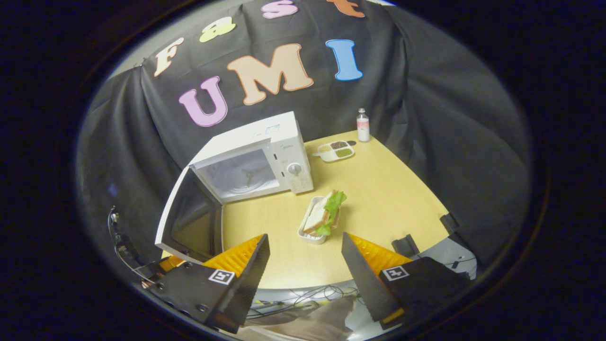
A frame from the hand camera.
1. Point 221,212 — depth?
Approximately 0.570 m.
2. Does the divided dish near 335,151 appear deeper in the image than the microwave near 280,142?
Yes.
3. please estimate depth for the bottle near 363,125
Approximately 0.667 m.
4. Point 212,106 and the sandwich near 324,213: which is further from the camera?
Point 212,106.
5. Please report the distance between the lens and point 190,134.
Approximately 0.695 m.
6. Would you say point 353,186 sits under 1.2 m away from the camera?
Yes.
